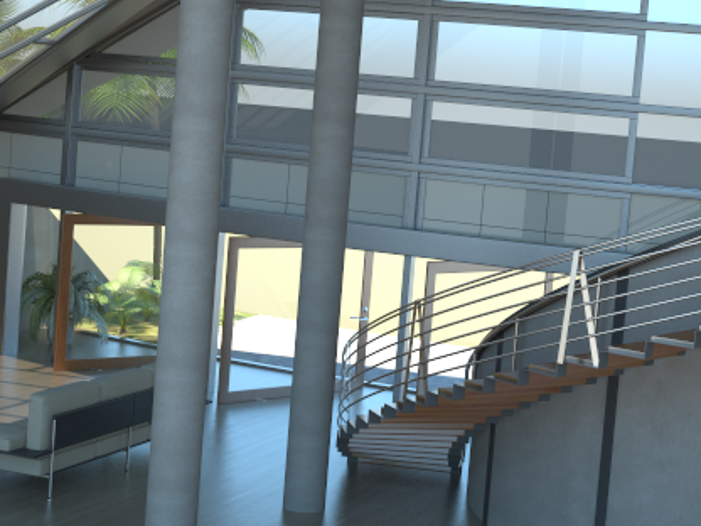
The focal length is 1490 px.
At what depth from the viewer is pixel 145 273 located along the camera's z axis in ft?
64.5

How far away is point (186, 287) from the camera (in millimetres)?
11077

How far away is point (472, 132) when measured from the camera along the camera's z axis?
16754 mm

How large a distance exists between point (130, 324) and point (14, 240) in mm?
1862

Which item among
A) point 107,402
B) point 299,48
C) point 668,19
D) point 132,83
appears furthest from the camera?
point 132,83

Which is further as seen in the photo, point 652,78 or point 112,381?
point 652,78

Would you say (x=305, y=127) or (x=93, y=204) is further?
(x=93, y=204)

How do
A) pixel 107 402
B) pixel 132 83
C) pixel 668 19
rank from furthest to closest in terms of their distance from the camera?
pixel 132 83 → pixel 668 19 → pixel 107 402

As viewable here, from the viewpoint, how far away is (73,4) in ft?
56.2

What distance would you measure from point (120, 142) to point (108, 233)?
1176mm

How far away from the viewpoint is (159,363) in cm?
1122

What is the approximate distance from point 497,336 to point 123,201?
6.88m

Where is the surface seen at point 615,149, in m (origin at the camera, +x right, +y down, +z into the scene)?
(2.91, -1.25, 16.18)

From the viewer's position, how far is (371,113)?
1726 cm

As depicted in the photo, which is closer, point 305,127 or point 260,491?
point 260,491

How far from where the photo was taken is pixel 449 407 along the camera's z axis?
12.1 m

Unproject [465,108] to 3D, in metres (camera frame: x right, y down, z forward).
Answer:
(1.30, -1.74, 16.77)

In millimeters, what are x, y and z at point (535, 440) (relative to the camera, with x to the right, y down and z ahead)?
(1550, 1495, 12496)

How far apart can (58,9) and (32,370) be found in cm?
466

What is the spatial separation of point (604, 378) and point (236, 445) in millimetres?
5244

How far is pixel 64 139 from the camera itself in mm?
19436

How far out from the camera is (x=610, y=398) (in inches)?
459

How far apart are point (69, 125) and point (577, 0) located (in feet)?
22.6
